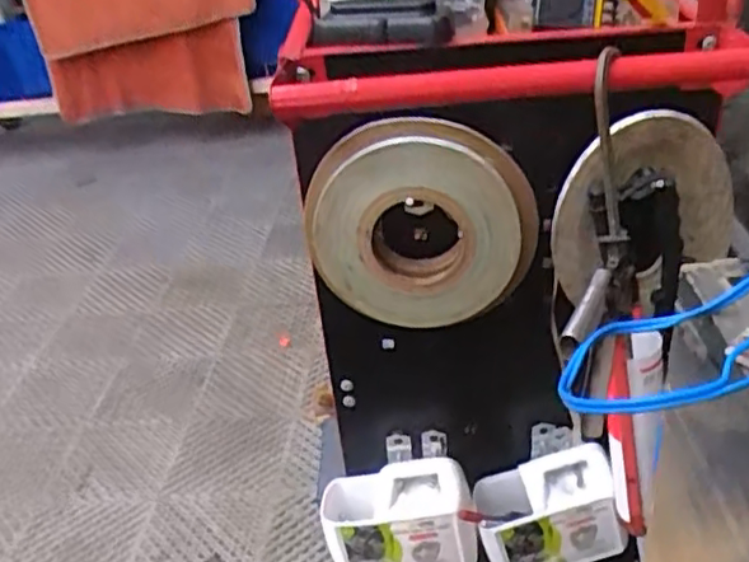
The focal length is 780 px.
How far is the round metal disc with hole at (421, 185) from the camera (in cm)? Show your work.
Endpoints: (303, 222), (539, 222)
Real size ≈ 19.4 cm
Apparent size = 539 − 303 = 236 px
Depth = focal length × real size / apparent size = 780 × 19.4 / 236 = 64.1 cm
